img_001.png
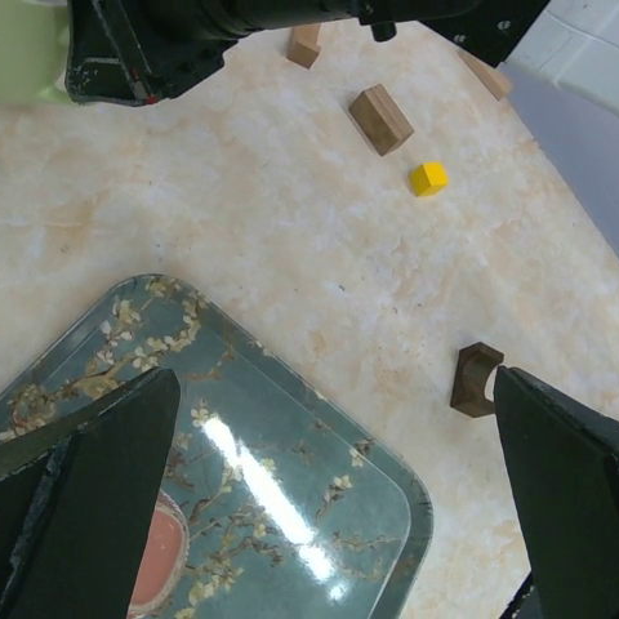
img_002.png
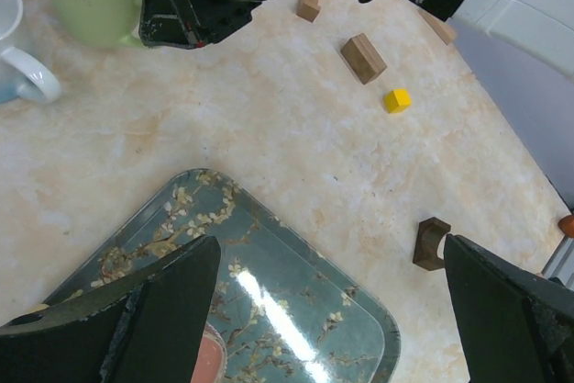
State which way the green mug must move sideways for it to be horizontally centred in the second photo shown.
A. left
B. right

B

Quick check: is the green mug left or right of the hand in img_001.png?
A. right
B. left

B

